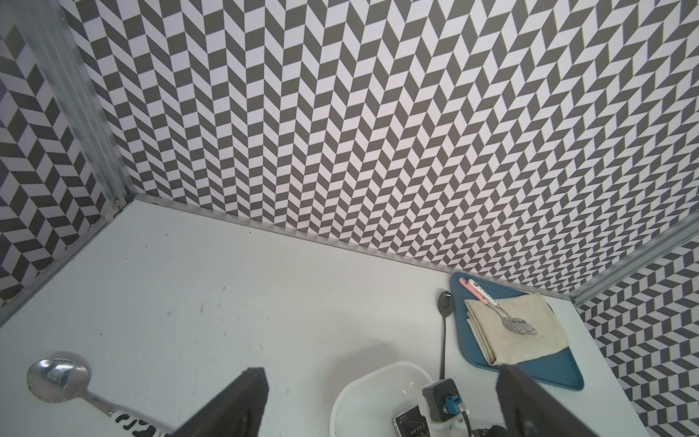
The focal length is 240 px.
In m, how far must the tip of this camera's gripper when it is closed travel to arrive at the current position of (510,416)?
0.049

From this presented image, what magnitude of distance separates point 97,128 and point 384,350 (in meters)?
0.594

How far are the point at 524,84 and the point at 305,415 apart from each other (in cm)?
57.0

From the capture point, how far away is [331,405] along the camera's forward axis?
36.7 cm

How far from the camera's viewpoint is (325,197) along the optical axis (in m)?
0.510

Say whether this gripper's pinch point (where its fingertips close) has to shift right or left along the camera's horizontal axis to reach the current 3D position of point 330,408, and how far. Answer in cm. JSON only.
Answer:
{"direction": "left", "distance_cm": 5.3}

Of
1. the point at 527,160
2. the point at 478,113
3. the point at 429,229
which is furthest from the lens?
the point at 429,229

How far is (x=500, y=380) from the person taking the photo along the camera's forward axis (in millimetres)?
81

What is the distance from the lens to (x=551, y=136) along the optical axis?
0.435 meters

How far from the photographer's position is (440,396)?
0.927 feet

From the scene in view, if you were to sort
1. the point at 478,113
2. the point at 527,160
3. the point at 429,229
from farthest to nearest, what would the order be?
the point at 429,229 > the point at 527,160 > the point at 478,113

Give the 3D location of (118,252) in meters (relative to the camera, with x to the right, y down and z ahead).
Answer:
(-0.420, 0.034, 0.410)

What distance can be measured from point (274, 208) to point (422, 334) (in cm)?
39.6

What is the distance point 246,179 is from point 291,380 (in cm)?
34.6

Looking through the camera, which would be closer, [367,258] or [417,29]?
[417,29]

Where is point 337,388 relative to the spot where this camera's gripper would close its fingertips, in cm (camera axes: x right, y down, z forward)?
(-4.6, 18.2, 28.7)

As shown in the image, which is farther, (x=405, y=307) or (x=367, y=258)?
(x=367, y=258)

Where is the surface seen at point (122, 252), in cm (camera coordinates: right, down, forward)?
(-41.3, 3.5, 41.1)

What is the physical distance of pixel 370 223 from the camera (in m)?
0.561

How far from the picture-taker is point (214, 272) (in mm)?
440

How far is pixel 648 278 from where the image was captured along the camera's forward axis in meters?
0.635

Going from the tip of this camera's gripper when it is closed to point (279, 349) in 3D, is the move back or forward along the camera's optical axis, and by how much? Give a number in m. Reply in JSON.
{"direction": "forward", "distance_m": 0.297}

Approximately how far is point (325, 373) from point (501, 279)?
565 mm

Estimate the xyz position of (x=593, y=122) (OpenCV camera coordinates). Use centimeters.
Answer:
(39.1, -17.6, 41.9)

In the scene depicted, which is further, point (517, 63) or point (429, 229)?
point (429, 229)

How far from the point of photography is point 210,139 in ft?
1.388

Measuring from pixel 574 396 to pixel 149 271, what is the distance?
0.861 m
